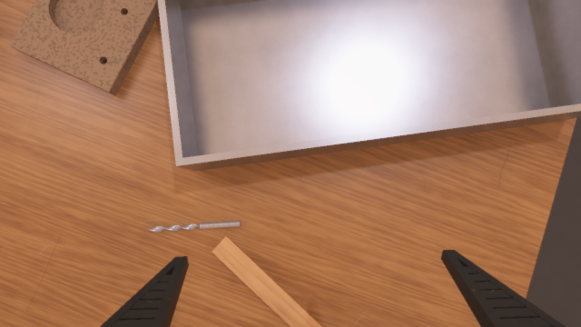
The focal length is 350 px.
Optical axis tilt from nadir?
5 degrees
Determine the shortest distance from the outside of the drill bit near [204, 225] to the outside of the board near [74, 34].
4.3 in
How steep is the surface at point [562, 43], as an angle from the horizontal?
90 degrees
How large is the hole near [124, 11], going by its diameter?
0.2 in
